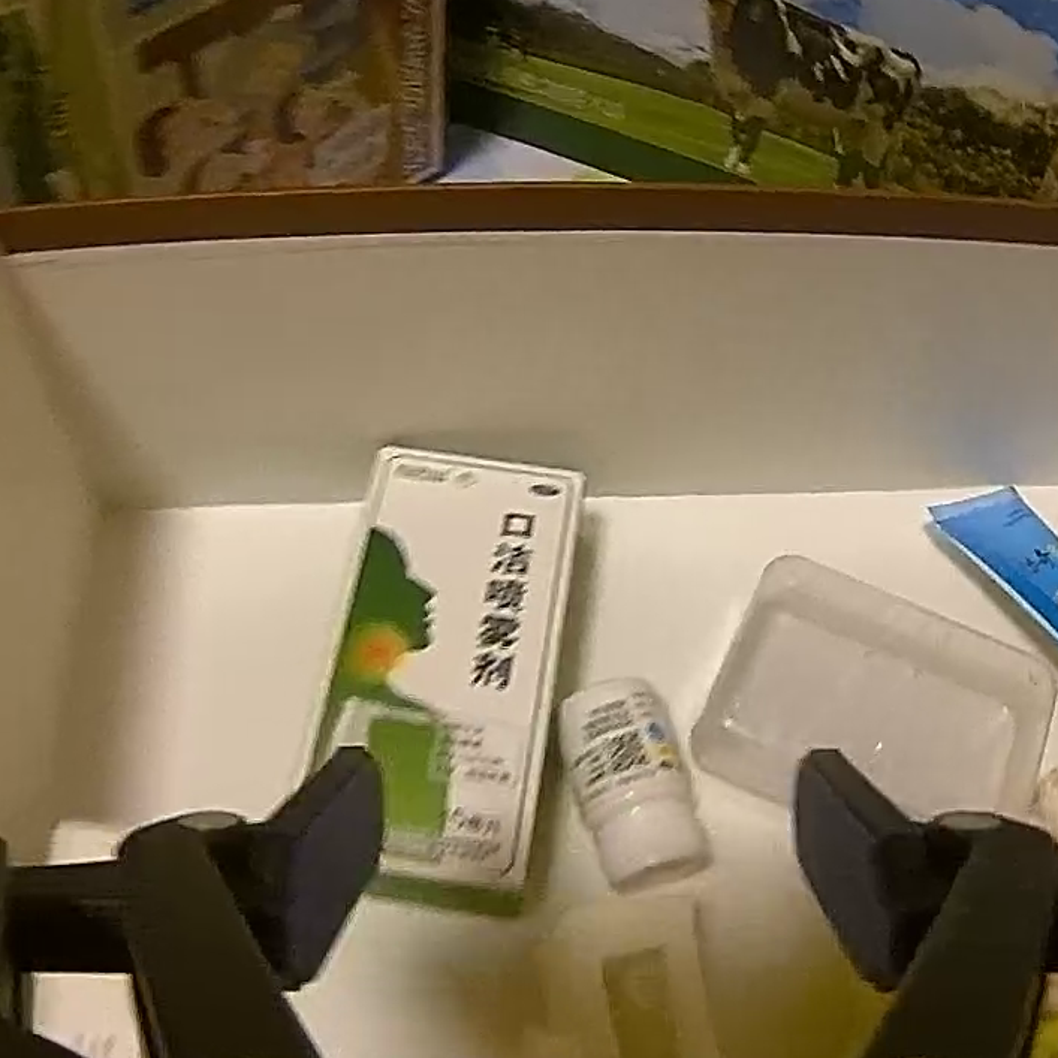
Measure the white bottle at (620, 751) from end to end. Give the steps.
Real size ≈ 4.9 cm
Edge pixels: (601, 682), (658, 879)
Apparent size = √((658 - 601)² + (879 - 682)²) = 205 px
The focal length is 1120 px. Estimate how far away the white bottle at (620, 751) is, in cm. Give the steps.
Distance = focal length × real size / apparent size = 1120 × 4.9 / 205 = 26.8 cm
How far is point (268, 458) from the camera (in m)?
0.301
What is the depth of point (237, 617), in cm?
29.8
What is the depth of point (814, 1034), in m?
0.243
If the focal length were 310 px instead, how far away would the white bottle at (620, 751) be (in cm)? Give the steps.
Distance = focal length × real size / apparent size = 310 × 4.9 / 205 = 7.4 cm
